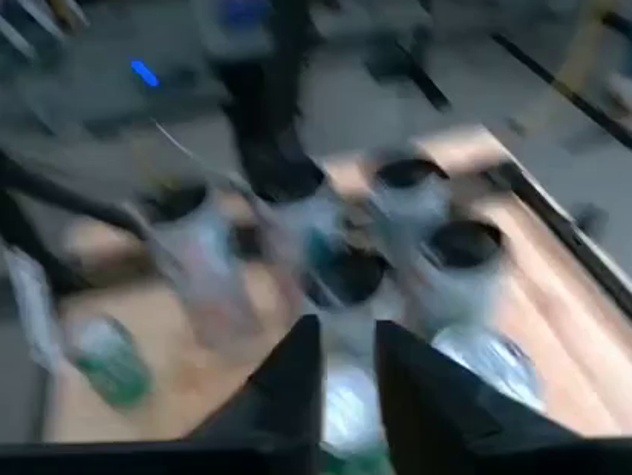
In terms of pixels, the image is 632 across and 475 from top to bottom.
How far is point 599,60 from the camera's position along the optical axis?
9.383 ft

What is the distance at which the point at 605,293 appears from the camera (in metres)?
0.661

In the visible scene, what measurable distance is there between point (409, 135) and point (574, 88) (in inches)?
39.11

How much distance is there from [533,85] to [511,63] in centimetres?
26.1

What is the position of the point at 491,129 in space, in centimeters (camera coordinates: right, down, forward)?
(86.3, -52.7, 245.0)

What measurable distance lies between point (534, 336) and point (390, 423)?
60.3 centimetres

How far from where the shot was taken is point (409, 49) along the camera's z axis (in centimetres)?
288.8

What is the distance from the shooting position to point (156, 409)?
1.936 ft

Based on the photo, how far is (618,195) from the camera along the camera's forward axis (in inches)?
80.76

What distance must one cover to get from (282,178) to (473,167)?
576 mm

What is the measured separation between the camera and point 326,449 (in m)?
0.254

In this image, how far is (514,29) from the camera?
321.9cm

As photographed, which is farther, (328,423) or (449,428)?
(328,423)

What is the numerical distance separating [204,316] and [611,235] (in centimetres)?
193.3

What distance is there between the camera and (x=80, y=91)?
1.062 meters

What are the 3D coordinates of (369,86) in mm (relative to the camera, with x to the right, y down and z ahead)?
(303, -849, 2831)

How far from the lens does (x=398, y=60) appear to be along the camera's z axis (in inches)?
114.91

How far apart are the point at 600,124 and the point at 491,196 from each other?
6.523ft

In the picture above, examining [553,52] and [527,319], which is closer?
[527,319]

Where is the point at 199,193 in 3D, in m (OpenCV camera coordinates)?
(-0.084, -0.031, 0.358)

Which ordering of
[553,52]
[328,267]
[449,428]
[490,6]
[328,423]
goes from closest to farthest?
[449,428] < [328,423] < [328,267] < [553,52] < [490,6]

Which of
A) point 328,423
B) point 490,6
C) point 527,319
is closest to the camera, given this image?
point 328,423

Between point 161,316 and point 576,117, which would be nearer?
point 161,316
